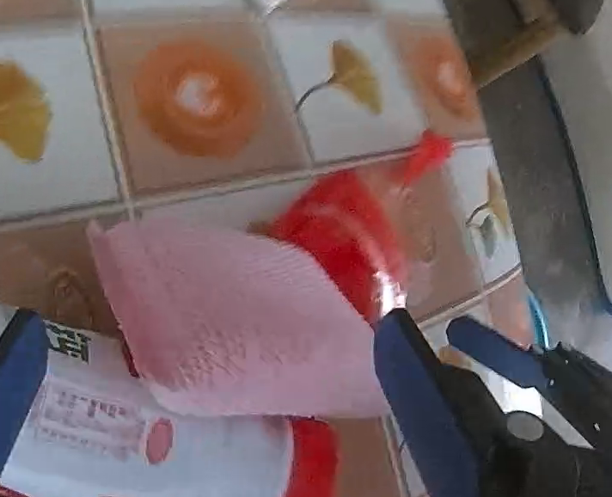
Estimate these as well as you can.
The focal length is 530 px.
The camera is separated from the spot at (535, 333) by 367mm.
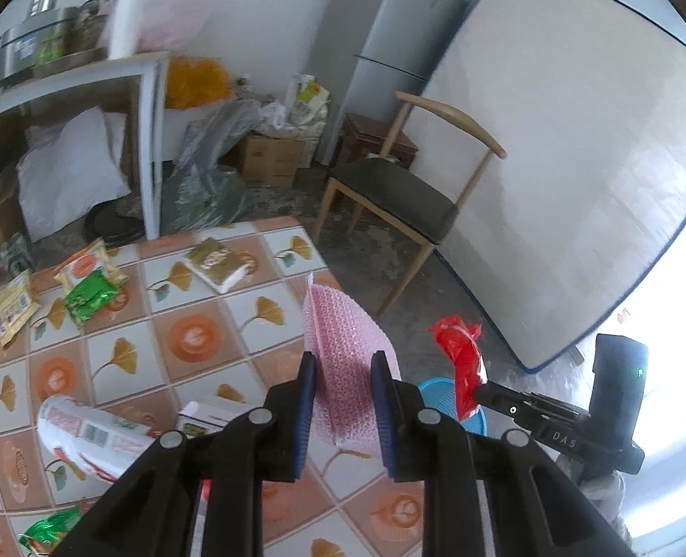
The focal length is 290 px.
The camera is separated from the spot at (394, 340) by 1029mm.
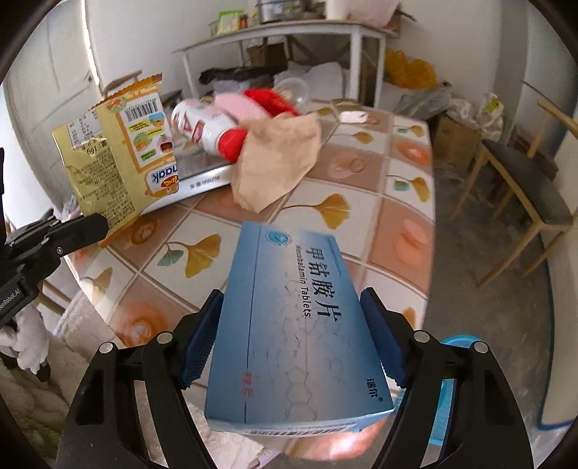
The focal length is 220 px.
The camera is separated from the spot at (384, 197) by 255mm.
